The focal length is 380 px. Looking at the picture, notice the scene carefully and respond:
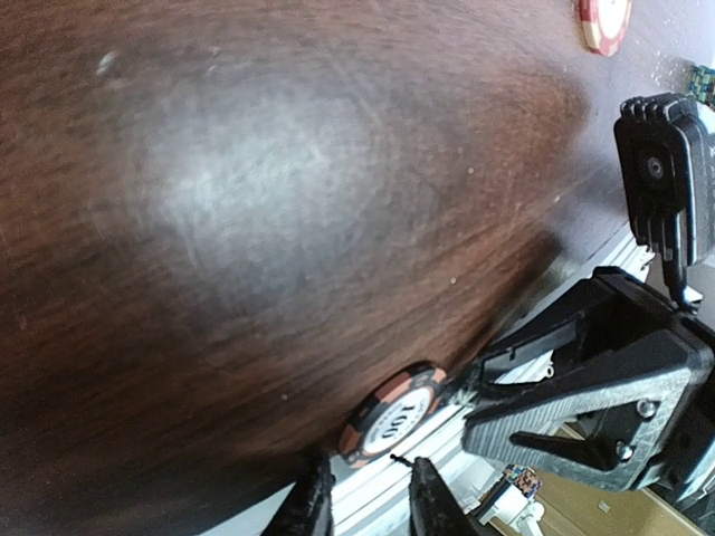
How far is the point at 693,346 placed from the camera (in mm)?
91

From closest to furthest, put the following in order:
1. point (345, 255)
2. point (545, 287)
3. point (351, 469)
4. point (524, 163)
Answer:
point (345, 255) < point (524, 163) < point (351, 469) < point (545, 287)

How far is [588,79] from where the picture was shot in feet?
0.28

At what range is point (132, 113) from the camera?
0.03 metres

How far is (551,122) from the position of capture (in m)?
0.08

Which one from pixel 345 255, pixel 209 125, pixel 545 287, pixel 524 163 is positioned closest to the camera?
pixel 209 125

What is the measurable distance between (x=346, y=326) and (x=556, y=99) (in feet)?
0.25

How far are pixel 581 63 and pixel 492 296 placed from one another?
2.91 inches

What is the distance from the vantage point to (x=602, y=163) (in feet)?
0.42

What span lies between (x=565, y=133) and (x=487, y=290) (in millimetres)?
52

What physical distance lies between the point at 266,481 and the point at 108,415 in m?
0.05

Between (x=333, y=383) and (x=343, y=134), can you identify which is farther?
(x=333, y=383)

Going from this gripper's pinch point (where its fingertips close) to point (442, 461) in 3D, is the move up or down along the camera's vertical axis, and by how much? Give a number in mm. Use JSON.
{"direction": "down", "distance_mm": 41}

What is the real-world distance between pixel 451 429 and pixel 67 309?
158 mm

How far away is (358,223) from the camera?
0.06 metres

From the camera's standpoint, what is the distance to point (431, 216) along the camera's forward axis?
7.0cm

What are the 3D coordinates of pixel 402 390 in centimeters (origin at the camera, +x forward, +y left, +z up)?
(9.4, -0.9, -2.9)

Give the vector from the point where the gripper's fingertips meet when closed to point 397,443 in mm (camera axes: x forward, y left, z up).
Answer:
(23, -9, -1)

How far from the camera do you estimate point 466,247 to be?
0.277 ft

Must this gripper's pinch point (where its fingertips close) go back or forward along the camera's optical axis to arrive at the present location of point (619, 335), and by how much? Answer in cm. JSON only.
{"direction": "forward", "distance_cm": 3.7}

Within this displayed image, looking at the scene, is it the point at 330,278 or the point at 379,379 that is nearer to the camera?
the point at 330,278

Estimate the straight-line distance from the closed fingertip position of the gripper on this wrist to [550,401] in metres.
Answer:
0.06

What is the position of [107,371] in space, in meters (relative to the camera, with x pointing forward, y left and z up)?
(0.041, 0.035, -0.012)

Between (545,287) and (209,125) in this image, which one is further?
(545,287)

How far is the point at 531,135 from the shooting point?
0.261ft

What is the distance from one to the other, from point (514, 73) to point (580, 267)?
0.15 metres

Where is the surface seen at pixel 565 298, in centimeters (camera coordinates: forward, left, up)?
(14.0, -8.2, -0.8)
